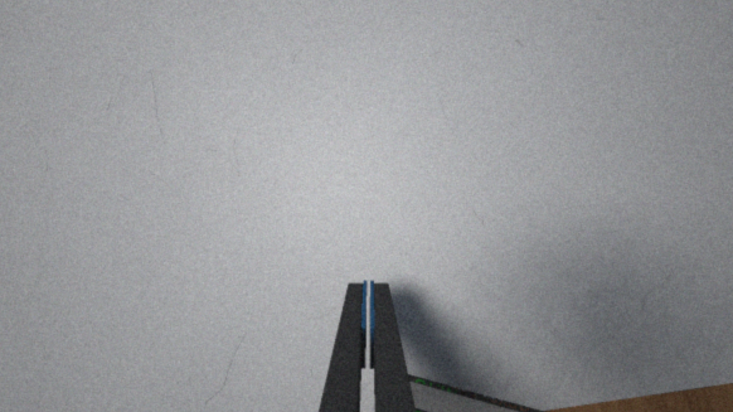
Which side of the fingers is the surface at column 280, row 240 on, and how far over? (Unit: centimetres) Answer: 4.0 centimetres left
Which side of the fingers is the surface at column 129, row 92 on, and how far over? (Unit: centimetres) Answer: 13.1 centimetres left
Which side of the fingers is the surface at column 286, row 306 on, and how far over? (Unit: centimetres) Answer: 3.6 centimetres left
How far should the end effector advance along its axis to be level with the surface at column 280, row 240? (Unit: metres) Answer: 0.034 metres
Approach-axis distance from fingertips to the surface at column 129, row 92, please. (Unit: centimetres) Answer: 8.4 centimetres
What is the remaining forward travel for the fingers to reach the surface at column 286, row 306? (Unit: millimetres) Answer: 21 millimetres
